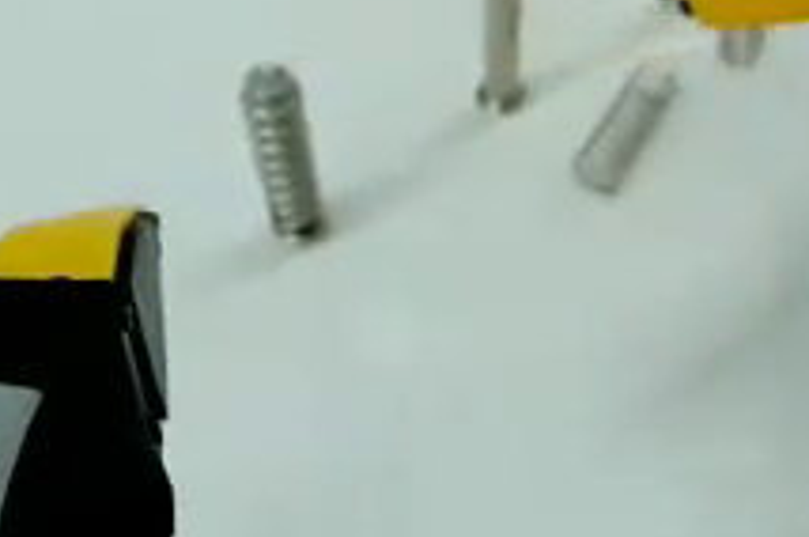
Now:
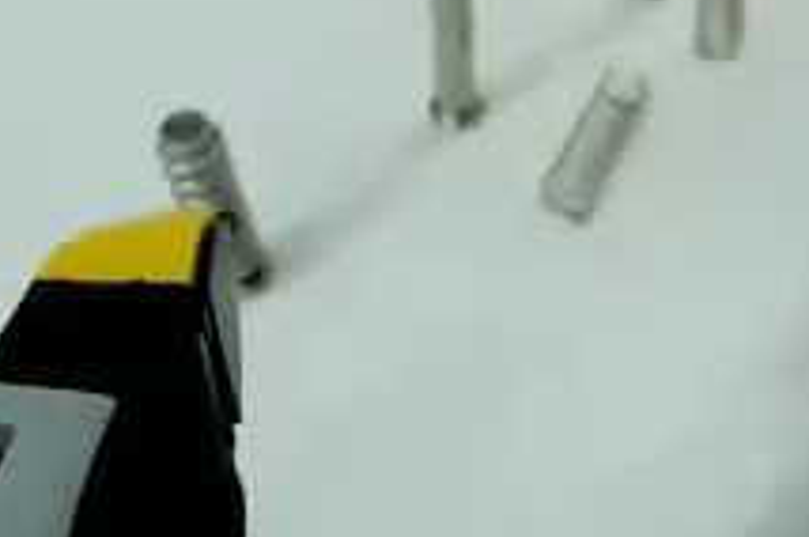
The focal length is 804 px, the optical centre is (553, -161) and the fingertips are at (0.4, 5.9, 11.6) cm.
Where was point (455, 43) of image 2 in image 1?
[504, 31]
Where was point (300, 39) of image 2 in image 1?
[358, 29]
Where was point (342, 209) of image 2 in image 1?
[392, 179]
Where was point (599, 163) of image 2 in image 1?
[628, 147]
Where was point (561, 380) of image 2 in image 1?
[587, 333]
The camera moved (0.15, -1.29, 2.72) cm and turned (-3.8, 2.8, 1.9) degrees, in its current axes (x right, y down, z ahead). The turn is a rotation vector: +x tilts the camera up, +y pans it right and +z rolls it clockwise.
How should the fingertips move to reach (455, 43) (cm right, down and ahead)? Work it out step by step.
Match in image 1: (504, 31)
Lens distortion: small
Corrected for the turn = (504, 31) rotated by (3.8, -2.8, -1.9) degrees = (471, -22)
Shift in y = -22 − 43 = -65 px
Pixels from centre = -22 − (-161) = 139 px
Depth = (focal length × move down − pixels from centre × move ahead) / shift = (804 × (-1.29) − 139 × 2.72) / (-65) = (-1037.16 − 378.08) / (-65) = -1415.24 / (-65) = 21.8 cm
Right of the camera ≈ -2.7 cm
Down from the camera ≈ 5.7 cm
From the fingertips = (right, down, depth) − fingertips = (-2.7, 5.7, 21.8) − (0.4, 5.9, 11.6) = (-3.1, -0.2, 10.2) cm
Between the fingers? no
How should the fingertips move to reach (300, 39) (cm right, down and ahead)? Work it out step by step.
Match in image 1: (358, 29)
Lens distortion: large, but it has little effect on this depth
Corrected for the turn = (358, 29) rotated by (3.8, -2.8, -1.9) degrees = (324, -17)
Shift in y = -17 − 39 = -56 px
Pixels from centre = -17 − (-161) = 144 px
Depth = (focal length × move down − pixels from centre × move ahead) / shift = (804 × (-1.29) − 144 × 2.72) / (-56) = (-1037.16 − 391.68) / (-56) = -1428.84 / (-56) = 25.5 cm
Right of the camera ≈ -8.5 cm
Down from the camera ≈ 6.7 cm
From the fingertips = (right, down, depth) − fingertips = (-8.5, 6.7, 25.5) − (0.4, 5.9, 11.6) = (-8.9, 0.8, 13.9) cm
Between the fingers? no
